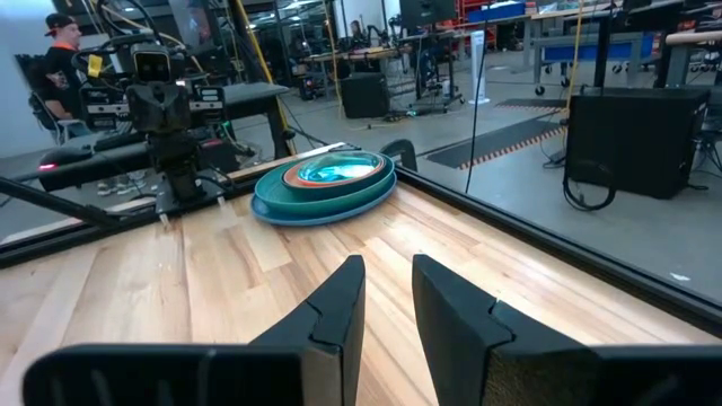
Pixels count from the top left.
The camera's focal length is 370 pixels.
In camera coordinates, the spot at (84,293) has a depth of 0.492 m.
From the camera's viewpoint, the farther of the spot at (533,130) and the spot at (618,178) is the spot at (533,130).
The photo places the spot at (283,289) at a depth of 0.435 m.
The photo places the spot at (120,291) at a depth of 0.485 m.
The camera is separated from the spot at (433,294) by 0.089 m.
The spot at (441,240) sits 0.482 m from the camera.
